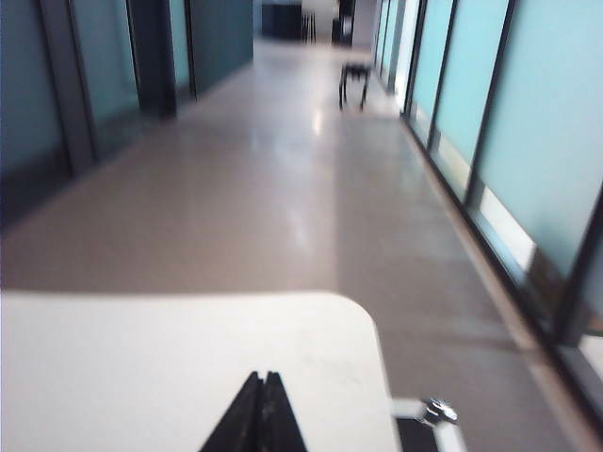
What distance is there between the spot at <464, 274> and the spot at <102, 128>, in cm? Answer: About 211.4 cm
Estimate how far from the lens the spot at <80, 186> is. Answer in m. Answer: About 2.265 m
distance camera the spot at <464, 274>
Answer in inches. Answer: About 66.5 in
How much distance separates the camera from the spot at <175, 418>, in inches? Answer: About 11.7 in
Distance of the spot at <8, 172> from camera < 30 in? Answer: No
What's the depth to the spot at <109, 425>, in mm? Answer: About 291 mm
